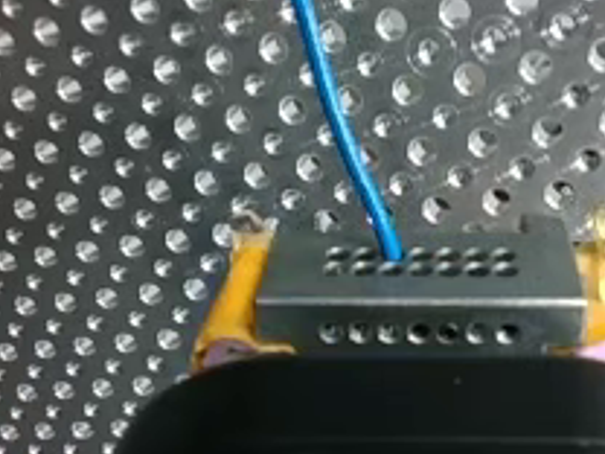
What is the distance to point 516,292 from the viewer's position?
4.26 inches

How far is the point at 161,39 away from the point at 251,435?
9.06 inches

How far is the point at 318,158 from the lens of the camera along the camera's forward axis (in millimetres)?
287

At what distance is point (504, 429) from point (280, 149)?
22.2 cm

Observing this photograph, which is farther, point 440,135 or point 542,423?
point 440,135

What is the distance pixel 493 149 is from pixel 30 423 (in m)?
0.248

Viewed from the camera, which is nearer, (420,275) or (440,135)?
(420,275)

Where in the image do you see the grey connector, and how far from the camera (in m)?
(414, 307), 0.109 m

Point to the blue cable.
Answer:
[318, 48]

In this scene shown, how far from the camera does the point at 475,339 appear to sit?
11.1 centimetres

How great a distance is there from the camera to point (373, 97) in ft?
0.886

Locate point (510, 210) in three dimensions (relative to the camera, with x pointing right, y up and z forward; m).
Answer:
(0.065, 0.005, 0.267)

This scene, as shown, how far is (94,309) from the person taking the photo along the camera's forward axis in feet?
1.166

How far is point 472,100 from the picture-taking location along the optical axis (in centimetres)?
25.7

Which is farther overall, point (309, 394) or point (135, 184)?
point (135, 184)

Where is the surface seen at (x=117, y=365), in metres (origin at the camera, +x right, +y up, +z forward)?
(-0.074, -0.056, 0.368)

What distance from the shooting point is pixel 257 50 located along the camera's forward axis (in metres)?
0.279

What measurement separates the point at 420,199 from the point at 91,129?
0.121 metres

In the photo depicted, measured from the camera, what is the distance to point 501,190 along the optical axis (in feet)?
0.884
